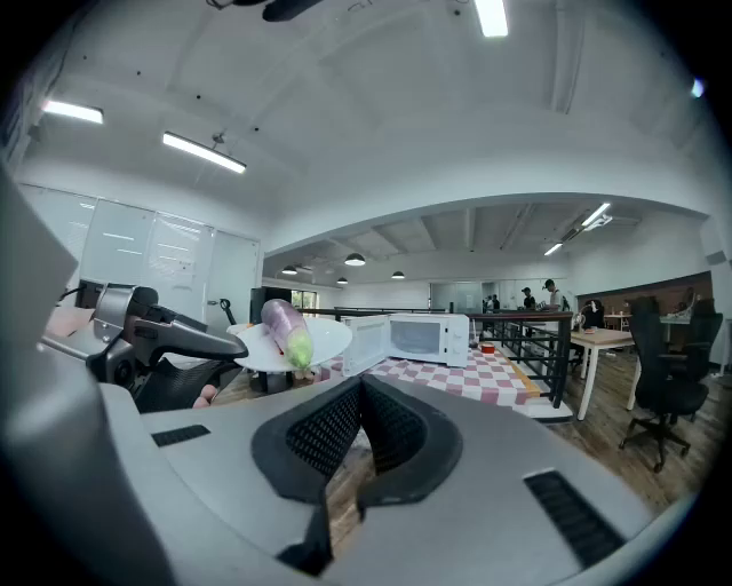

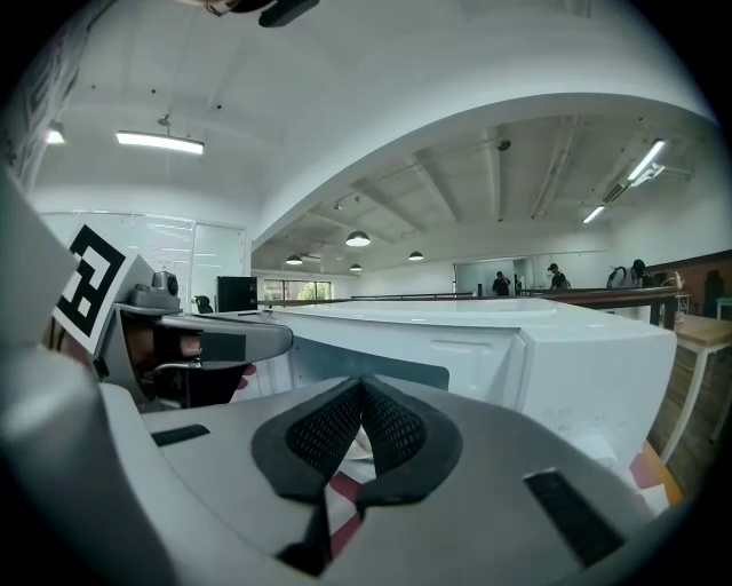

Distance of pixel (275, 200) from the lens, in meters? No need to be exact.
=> 2.3 m
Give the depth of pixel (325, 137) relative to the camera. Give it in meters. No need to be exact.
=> 1.6 m
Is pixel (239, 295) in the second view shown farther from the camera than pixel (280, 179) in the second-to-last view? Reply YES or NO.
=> NO
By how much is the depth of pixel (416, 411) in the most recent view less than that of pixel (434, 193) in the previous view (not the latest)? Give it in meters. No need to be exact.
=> 1.7 m
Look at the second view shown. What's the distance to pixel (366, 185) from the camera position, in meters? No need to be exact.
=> 3.4 m
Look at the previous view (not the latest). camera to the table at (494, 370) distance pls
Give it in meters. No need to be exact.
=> 0.6 m
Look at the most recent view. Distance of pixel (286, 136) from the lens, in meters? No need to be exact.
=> 2.1 m
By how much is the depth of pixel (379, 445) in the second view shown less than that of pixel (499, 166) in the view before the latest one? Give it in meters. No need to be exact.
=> 1.3 m
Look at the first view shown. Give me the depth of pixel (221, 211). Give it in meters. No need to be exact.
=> 2.5 m
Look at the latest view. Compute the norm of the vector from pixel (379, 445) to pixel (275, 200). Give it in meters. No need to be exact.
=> 3.0 m
